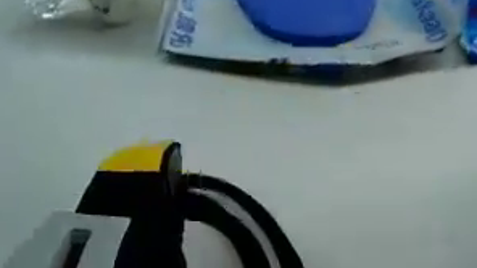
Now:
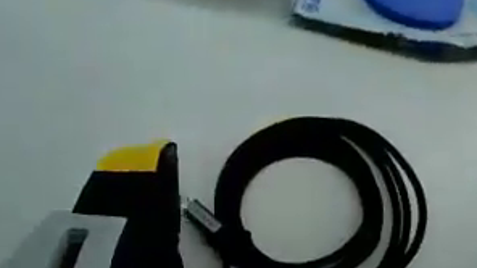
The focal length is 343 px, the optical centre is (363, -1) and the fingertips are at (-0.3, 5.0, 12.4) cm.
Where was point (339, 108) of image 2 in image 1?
[213, 157]
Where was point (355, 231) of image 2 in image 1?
out of view
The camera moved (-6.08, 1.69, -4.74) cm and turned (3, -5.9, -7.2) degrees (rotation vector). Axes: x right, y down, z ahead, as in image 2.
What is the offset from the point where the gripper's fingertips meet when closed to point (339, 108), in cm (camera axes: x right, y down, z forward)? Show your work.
Same point in image 1: (213, 157)
Lens distortion: too large to triangulate
Estimated depth ~ 21.2 cm
Right of the camera ~ -1.5 cm
Down from the camera ~ 7.0 cm
Offset = (right, down, depth) - fingertips = (-1.5, 7.0, 21.2) - (-0.3, 5.0, 12.4) = (-1.2, 2.0, 8.8) cm
Would closing now pinch that exact spot? no
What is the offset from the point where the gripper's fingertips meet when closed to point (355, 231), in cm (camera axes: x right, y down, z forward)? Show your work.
Same point in image 1: out of view, so can't triangulate
Estimated depth ~ 15.4 cm
Right of the camera ~ -0.4 cm
Down from the camera ~ 12.5 cm
Offset = (right, down, depth) - fingertips = (-0.4, 12.5, 15.4) - (-0.3, 5.0, 12.4) = (-0.1, 7.5, 3.0) cm
Would closing now pinch that exact spot? no
